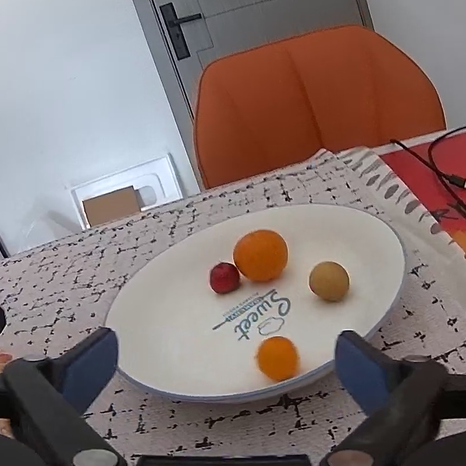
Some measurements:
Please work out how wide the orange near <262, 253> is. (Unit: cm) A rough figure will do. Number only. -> 4
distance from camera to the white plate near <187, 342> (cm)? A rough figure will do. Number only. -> 29
